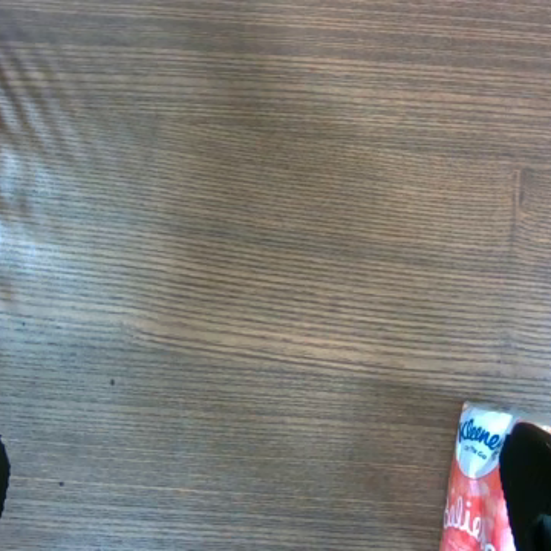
### If the small red packet at pixel (475,515) were shoved to the right across the picture, would it head toward the edge or the middle?
the edge

### Fill the blank with right or left so the sentence is correct for the camera view: 'The gripper is not to the ___ of the small red packet at pixel (475,515).'
right

